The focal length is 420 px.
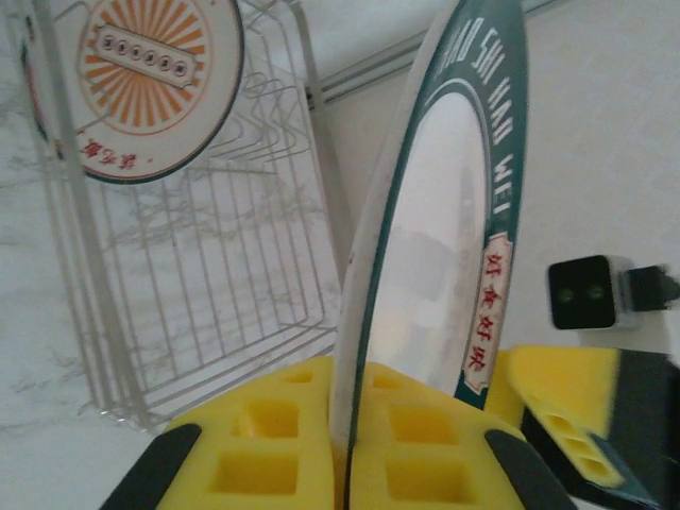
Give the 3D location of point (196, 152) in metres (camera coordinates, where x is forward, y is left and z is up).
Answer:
(0.294, 0.101, 0.071)

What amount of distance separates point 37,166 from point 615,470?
0.410 m

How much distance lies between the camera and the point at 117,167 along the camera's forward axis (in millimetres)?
304

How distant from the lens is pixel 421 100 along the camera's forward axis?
2.56 inches

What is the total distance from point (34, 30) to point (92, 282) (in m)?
0.197

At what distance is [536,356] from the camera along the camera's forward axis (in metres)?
0.168

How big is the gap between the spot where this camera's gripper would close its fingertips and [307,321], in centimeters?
49.4

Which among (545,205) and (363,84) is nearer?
(545,205)

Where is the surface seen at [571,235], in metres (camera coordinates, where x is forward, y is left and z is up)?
(0.562, -0.316, 0.024)

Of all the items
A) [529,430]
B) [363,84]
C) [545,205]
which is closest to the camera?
[529,430]

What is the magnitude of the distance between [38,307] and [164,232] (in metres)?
0.131

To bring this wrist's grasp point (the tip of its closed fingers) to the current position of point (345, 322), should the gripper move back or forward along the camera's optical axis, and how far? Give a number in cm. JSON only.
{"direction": "back", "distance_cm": 3.5}

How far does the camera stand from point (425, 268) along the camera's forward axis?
0.170 metres

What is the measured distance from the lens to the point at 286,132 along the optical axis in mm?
624

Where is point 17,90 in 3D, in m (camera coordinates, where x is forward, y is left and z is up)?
(0.322, 0.251, 0.127)

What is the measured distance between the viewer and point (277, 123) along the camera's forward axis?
1.998 feet

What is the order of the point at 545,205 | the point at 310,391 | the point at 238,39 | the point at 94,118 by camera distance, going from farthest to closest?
the point at 545,205, the point at 94,118, the point at 238,39, the point at 310,391

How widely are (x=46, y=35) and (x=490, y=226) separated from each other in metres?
0.348

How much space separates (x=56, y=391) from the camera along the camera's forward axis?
0.306 metres

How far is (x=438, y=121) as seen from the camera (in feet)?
0.446

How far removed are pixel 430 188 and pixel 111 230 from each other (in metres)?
0.316

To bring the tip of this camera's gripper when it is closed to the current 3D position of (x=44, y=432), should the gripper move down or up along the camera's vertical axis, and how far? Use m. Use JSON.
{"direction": "down", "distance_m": 0.099}

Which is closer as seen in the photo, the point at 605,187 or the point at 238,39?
the point at 238,39

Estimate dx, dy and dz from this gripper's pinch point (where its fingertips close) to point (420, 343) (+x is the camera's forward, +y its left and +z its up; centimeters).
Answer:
(8.2, -3.4, -0.9)

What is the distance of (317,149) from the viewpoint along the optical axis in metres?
0.755

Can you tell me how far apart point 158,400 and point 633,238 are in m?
0.581

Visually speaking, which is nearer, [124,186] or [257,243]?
[124,186]
